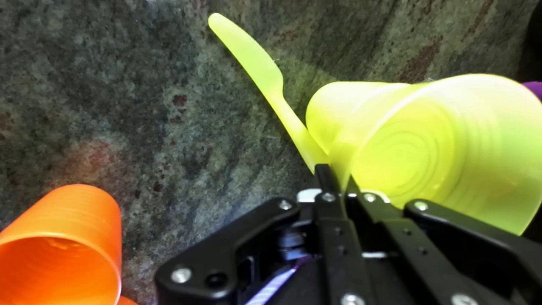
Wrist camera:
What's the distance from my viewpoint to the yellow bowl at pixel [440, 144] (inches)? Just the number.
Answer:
7.7
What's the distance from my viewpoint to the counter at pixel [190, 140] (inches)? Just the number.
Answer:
10.0
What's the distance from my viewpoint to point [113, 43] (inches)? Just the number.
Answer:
8.4
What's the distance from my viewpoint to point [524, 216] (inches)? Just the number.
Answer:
6.4
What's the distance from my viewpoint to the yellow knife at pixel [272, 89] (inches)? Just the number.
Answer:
10.1
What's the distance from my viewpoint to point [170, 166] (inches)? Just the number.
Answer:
10.1
